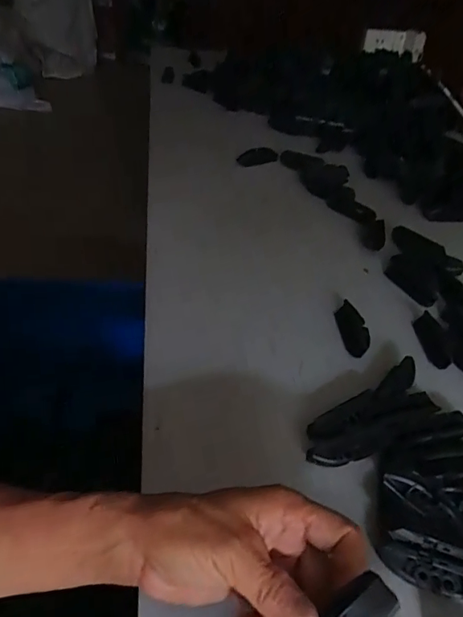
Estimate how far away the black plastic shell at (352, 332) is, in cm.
48.2
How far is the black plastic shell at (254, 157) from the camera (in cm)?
73.8
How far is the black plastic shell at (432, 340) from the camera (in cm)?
48.5
